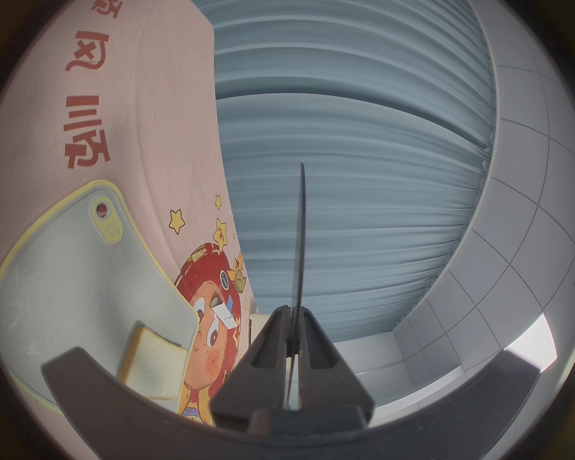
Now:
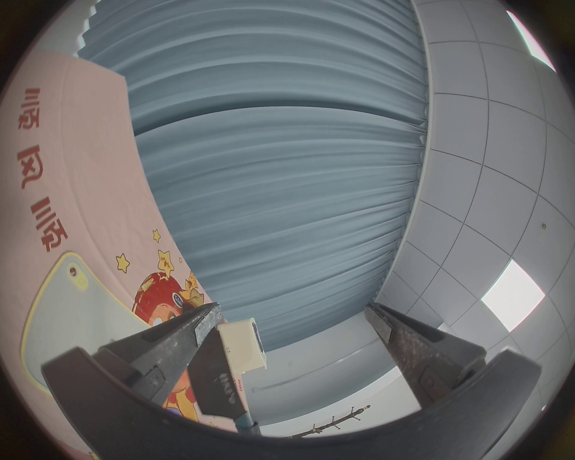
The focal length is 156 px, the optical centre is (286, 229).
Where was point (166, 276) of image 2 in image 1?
[219, 249]
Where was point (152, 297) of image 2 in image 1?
[200, 271]
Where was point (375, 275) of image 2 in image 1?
[406, 299]
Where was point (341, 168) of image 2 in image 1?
[404, 178]
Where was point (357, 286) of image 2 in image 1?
[385, 306]
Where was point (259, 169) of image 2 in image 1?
[324, 161]
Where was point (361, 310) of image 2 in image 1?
[381, 331]
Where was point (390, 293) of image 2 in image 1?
[416, 321]
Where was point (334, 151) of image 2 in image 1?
[400, 158]
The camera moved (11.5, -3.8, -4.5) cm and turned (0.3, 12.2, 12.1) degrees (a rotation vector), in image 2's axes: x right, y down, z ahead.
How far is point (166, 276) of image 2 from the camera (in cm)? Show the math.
Same point in image 1: (219, 249)
Lens distortion: too large to triangulate
Depth by eye: about 35.8 cm
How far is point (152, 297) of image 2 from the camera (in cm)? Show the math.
Same point in image 1: (200, 271)
Lens distortion: too large to triangulate
Depth by eye: about 27.1 cm
